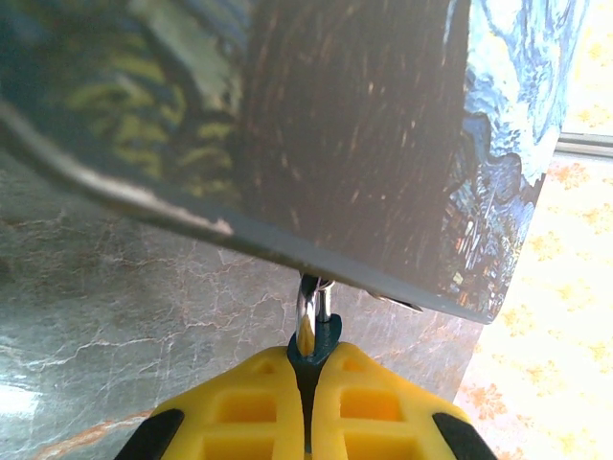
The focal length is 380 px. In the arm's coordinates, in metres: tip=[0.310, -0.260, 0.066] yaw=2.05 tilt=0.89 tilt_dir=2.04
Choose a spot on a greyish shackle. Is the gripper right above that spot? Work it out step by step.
Greyish shackle: at (308, 311)
Where the gripper would land: (180, 291)
Error right in the picture ≈ 0.005 m
Error up in the picture ≈ 0.014 m (measured parallel to the ground, though from here the point appears below the landing spot)
Picture right, in the arm's axes = (cos(yaw), sin(yaw)) = (cos(2.05), sin(2.05)) = (-0.461, 0.887)
Picture up, in the arm's axes = (-sin(yaw), cos(yaw)) = (-0.887, -0.461)
Move = error right · picture right + error up · picture up = 0.005 · (-0.461, 0.887) + 0.014 · (-0.887, -0.461) = (-0.015, -0.002) m
Target = tip + move = (0.310, -0.260) + (-0.015, -0.002) = (0.295, -0.262) m
Distance to move = √((-0.015)² + (-0.002)²) = 0.015 m
Lined up (within 0.02 m)? 0.015 < 0.02, so yes
